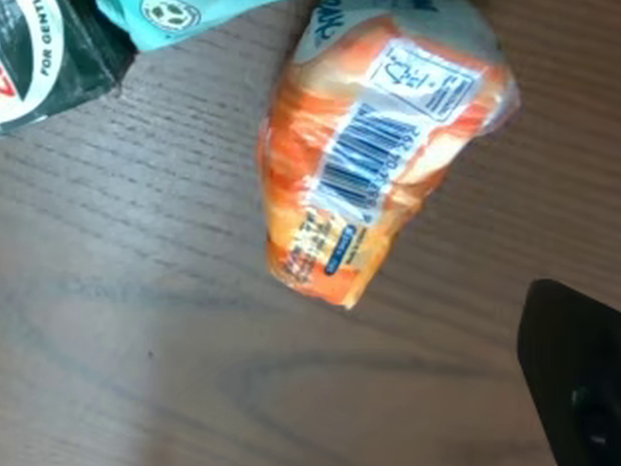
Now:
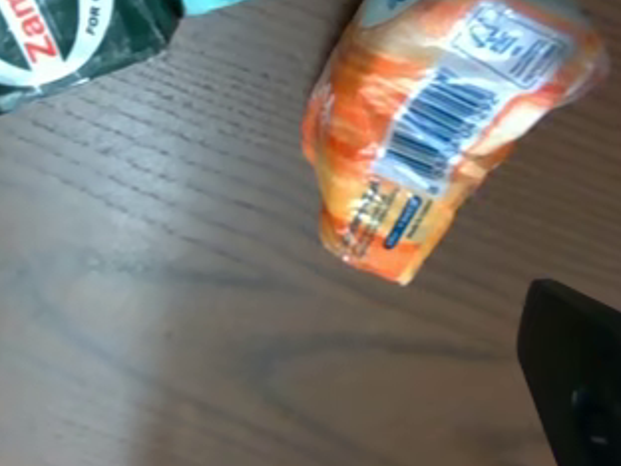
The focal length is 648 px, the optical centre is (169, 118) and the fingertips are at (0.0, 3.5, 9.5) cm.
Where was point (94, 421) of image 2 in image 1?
[86, 439]
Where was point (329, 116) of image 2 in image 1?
[268, 148]
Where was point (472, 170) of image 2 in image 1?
[403, 198]
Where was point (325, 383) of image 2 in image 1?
[305, 399]
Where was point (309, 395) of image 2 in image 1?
[292, 411]
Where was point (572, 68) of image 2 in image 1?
[483, 101]
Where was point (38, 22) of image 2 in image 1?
out of view
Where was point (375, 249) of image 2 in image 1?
[317, 276]
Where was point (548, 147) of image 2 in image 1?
[501, 165]
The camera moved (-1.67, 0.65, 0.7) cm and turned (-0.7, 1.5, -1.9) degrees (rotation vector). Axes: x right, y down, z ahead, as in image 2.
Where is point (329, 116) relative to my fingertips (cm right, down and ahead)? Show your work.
Same point in image 1: (268, 148)
Lens distortion: small
With the camera's turn undone = (268, 148) rotated by (0.7, -1.5, 1.9) degrees = (250, 143)
Parallax in x = 250 - 329 = -79 px
Pixels from centre = 250 - 169 = 81 px
Depth = (focal length * move right - pixels from centre * move ahead) / parallax = (648 * (-1.67) - 81 * 0.7) / (-79) = (-1082.16 - 56.7) / (-79) = -1138.86 / (-79) = 14.4 cm
Right of the camera = (x - centre x) * depth / focal length = (329 - 169) * 14.4 / 648 = 3.6 cm
Down from the camera = (y - centre y) * depth / focal length = (116 - 118) * 14.4 / 648 = 0.0 cm
Offset = (right, down, depth) - fingertips = (3.6, 0.0, 14.4) - (0.0, 3.5, 9.5) = (3.6, -3.5, 4.9) cm
Would closing now pinch that exact spot? no
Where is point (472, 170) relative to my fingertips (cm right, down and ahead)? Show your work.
Same point in image 1: (403, 198)
Lens distortion: small
With the camera's turn undone = (403, 198) rotated by (0.7, -1.5, 1.9) degrees = (381, 197)
Parallax in x = 381 - 472 = -91 px
Pixels from centre = 381 - 169 = 212 px
Depth = (focal length * move right - pixels from centre * move ahead) / parallax = (648 * (-1.67) - 212 * 0.7) / (-91) = (-1082.16 - 148.4) / (-91) = -1230.56 / (-91) = 13.5 cm
Right of the camera = (x - centre x) * depth / focal length = (472 - 169) * 13.5 / 648 = 6.3 cm
Down from the camera = (y - centre y) * depth / focal length = (170 - 118) * 13.5 / 648 = 1.1 cm
Offset = (right, down, depth) - fingertips = (6.3, 1.1, 13.5) - (0.0, 3.5, 9.5) = (6.3, -2.4, 4.0) cm
Would closing now pinch that exact spot? no
